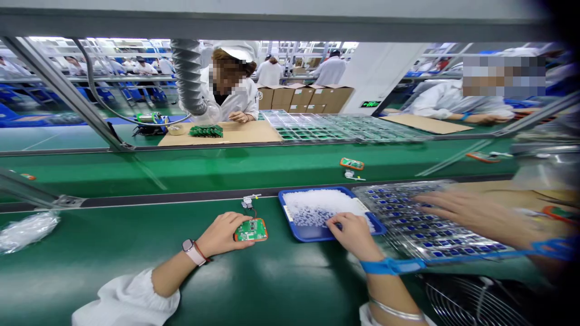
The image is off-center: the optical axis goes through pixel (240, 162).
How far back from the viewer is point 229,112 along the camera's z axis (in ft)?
3.06

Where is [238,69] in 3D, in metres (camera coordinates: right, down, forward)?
(-0.009, -0.619, 0.707)

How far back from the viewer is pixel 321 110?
2732 mm

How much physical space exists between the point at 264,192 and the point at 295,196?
0.09 metres

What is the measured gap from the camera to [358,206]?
39.3 cm

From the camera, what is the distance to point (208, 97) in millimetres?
874

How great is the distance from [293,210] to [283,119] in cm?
84.2

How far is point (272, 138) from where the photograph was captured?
2.370 ft

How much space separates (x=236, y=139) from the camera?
0.72 meters

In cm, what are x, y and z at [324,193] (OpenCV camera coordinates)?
(25.4, 12.3, 42.9)

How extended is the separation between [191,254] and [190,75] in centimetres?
60.6

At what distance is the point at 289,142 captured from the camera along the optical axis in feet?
2.36

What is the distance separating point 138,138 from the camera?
80.7 centimetres

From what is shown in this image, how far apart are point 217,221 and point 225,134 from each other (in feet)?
1.95

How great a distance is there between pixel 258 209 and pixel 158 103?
522.2 centimetres

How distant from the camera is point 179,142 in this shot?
698 millimetres

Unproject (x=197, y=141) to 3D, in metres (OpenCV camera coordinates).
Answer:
(-0.219, -0.145, 0.717)
